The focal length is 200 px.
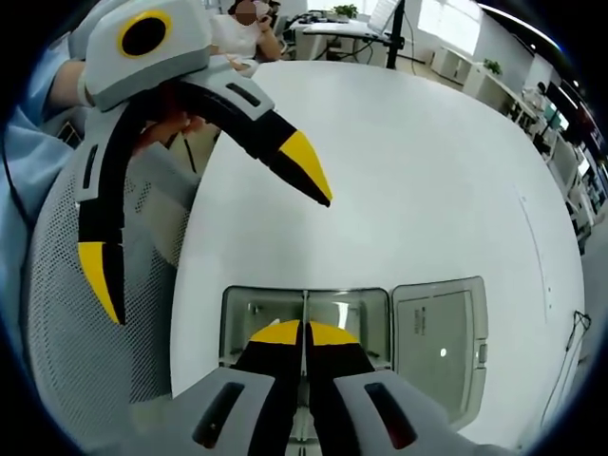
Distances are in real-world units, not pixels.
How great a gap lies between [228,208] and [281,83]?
33.6 cm

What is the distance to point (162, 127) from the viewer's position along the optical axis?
10.5 cm

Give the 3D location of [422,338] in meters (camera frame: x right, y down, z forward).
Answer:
(0.094, 0.086, 0.124)

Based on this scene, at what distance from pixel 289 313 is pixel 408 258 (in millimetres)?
127

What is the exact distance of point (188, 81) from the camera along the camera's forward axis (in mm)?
82

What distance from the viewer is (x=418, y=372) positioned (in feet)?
0.366

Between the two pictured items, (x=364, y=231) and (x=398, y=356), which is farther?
(x=364, y=231)

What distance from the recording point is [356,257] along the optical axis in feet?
0.606

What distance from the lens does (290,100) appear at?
12.31 inches

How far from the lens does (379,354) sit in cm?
12.1

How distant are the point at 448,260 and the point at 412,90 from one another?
0.444 metres

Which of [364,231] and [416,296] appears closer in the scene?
[416,296]

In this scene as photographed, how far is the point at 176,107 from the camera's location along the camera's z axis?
0.101 meters

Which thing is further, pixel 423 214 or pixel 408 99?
pixel 408 99

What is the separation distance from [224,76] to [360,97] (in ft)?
1.059

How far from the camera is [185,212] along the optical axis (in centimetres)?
21.9

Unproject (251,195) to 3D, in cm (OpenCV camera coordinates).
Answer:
(-6.0, -4.1, 21.9)

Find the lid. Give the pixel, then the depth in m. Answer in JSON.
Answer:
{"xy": [442, 332], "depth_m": 0.125}
